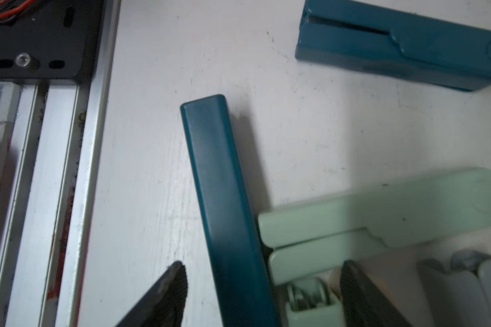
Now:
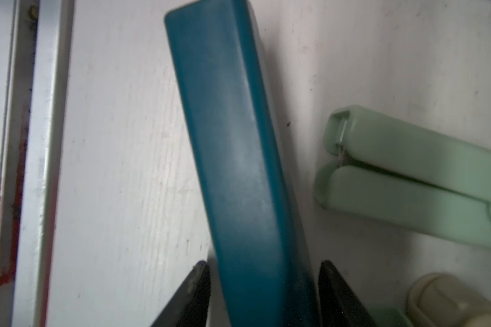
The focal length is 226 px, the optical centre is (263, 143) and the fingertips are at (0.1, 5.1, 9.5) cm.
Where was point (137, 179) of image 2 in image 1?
[141, 213]
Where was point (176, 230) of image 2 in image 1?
[167, 246]
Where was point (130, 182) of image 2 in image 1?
[137, 215]
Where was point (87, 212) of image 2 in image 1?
[108, 239]
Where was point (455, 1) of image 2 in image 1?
[337, 78]
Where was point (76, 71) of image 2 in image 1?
[106, 148]
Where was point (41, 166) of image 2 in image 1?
[81, 209]
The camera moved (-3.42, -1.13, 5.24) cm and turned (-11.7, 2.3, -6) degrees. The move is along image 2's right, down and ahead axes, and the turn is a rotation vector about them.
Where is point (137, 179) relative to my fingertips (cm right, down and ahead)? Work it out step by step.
Match in image 1: (141, 213)
Lens distortion: small, but non-square pixels can throw off triangulation
Depth ≈ 9.7 cm
Right of the camera ≈ -5.5 cm
Down from the camera ≈ 1.4 cm
Offset = (right, down, depth) - fingertips = (-5.5, 1.4, 9.7) - (0.1, 5.1, 9.5) = (-5.6, -3.7, 0.2) cm
Between the fingers? no
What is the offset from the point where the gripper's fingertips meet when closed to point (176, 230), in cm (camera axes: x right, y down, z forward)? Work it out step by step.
Match in image 1: (167, 246)
Lens distortion: small
Corrected for the turn = (167, 246) rotated by (11.7, -2.3, 6) degrees = (155, 185)
Disparity in y = 185 - 230 = -45 px
Pixels from centre = 185 - 143 = 42 px
Depth = (focal length · move down - pixels from centre · move ahead) / disparity = (226 · (-1.13) - 42 · 5.24) / (-45) = (-255.38 - 220.08) / (-45) = -475.46 / (-45) = 10.6 cm
Right of the camera ≈ -4.1 cm
Down from the camera ≈ 3.8 cm
Offset = (right, down, depth) - fingertips = (-4.1, 3.8, 10.6) - (0.1, 5.1, 9.5) = (-4.2, -1.3, 1.1) cm
Between the fingers? no
